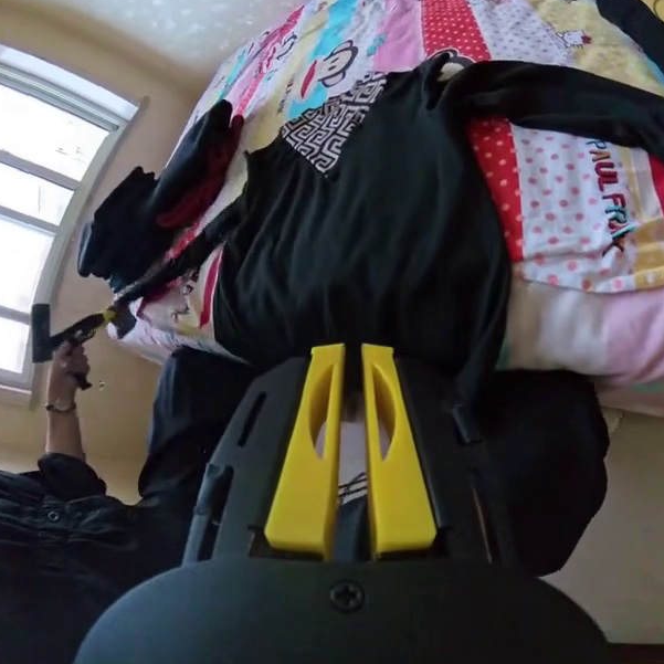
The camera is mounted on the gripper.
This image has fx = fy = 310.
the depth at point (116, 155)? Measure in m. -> 1.312 m.
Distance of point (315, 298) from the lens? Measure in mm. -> 341 mm.
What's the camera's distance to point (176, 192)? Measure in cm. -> 64.0 cm.
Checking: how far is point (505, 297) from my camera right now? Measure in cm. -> 21.7 cm.
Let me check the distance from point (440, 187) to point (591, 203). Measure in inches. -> 5.6 in.
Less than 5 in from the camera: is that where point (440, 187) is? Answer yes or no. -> No.
